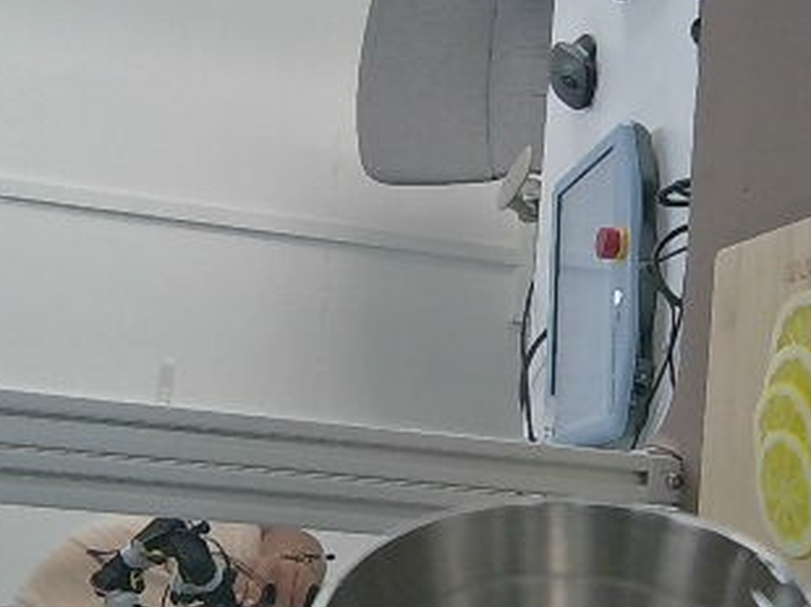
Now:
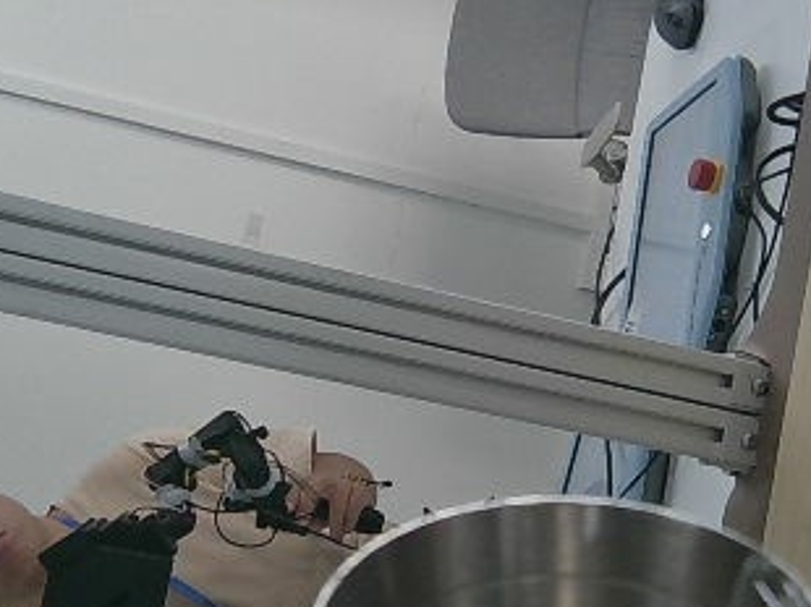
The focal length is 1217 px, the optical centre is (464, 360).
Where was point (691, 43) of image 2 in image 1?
[588, 103]
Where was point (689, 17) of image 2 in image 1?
[583, 77]
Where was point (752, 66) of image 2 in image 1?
[646, 131]
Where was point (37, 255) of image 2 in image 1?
out of view
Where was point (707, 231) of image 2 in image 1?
[619, 298]
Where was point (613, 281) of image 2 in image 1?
[537, 340]
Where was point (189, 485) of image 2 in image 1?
[137, 587]
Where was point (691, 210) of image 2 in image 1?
[603, 276]
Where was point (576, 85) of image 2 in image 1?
[487, 127]
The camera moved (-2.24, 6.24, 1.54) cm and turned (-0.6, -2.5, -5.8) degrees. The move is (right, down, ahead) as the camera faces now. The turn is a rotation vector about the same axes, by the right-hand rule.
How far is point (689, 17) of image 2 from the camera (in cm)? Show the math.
Same point in image 1: (583, 77)
Lens distortion: small
Without the rotation = (583, 77) rotated by (0.6, 2.5, 5.8) degrees = (666, 78)
Disparity in y = 78 - 17 = 61 px
Pixels from centre = 78 - 360 = -282 px
Depth = (focal length * move down - pixels from centre * move ahead) / disparity = (1217 * 6.24 - (-282) * 1.54) / 61 = (7594.08 - (-434.28)) / 61 = 8028.36 / 61 = 131.6 cm
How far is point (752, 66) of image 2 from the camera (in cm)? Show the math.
Same point in image 1: (646, 131)
Lens distortion: small
Without the rotation = (646, 131) rotated by (0.6, 2.5, 5.8) degrees = (724, 138)
Disparity in y = 138 - 66 = 72 px
Pixels from centre = 138 - 360 = -222 px
Depth = (focal length * move down - pixels from centre * move ahead) / disparity = (1217 * 6.24 - (-222) * 1.54) / 72 = (7594.08 - (-341.88)) / 72 = 7935.96 / 72 = 110.2 cm
